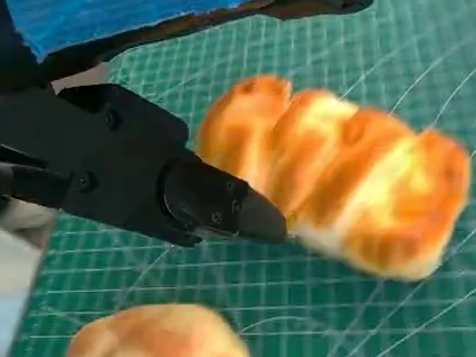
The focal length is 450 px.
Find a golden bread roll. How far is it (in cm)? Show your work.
Position in the image: (157, 349)
Opposite edges: (68, 350), (247, 350)
Span in pixels = 247 - 68 = 179 px
Actual span: about 6.2 cm
Depth = focal length * actual span / span in pixels = 450 * 6.2 / 179 = 15.6 cm
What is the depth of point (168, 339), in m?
0.14
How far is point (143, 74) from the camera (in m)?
0.29
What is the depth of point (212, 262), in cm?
20.6
